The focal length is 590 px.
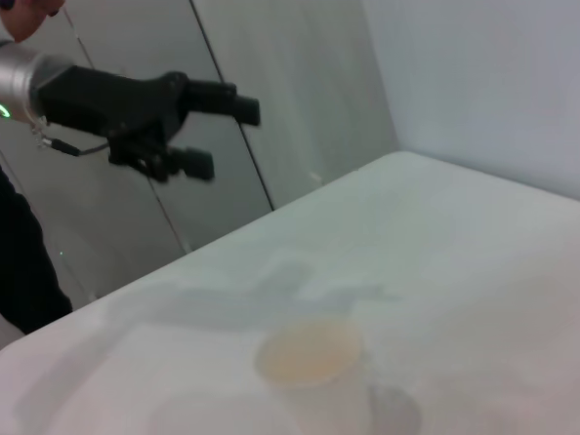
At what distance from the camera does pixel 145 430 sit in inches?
19.50

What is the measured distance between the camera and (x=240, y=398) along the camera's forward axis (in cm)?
49.4

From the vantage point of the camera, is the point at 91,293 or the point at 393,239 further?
the point at 91,293

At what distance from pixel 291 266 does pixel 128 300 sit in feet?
0.662

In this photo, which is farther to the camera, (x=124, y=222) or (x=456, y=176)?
(x=124, y=222)

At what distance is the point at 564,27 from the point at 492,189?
0.665 ft

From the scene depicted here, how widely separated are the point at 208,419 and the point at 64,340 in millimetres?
261

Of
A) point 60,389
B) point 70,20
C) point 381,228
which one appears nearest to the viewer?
point 60,389

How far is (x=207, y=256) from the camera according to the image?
0.748m

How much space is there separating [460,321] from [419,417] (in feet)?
0.350

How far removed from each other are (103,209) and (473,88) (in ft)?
4.441

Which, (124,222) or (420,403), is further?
(124,222)

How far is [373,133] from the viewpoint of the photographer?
1.258 meters

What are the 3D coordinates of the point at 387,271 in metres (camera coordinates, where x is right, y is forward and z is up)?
(0.098, 0.593, -0.055)

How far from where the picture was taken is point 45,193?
1709mm

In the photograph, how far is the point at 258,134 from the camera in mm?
1755

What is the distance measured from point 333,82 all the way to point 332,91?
0.082 ft

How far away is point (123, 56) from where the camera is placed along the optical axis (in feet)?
5.375

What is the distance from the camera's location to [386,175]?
801mm

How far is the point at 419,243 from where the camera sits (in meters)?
0.621

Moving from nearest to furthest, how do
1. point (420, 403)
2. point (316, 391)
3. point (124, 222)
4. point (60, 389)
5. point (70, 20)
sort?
1. point (316, 391)
2. point (420, 403)
3. point (60, 389)
4. point (70, 20)
5. point (124, 222)

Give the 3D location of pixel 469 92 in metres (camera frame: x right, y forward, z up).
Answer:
(0.204, 0.672, 0.143)

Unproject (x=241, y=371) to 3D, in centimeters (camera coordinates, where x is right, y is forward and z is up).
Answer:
(-4.3, 52.5, -13.6)
